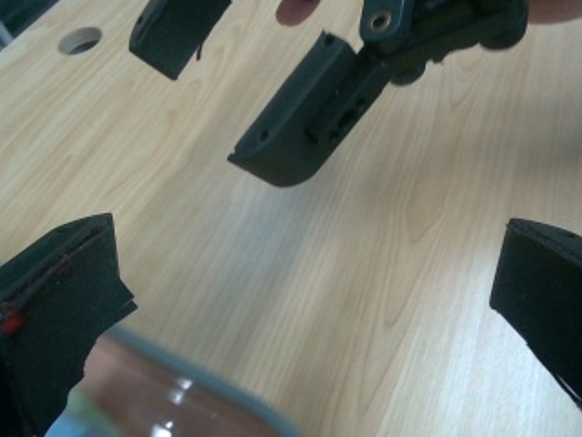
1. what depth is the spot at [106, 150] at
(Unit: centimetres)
32.5 cm
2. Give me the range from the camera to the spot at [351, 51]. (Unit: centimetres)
9.6 cm
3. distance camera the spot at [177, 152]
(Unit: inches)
12.5 in
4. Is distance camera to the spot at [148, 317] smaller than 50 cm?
Yes
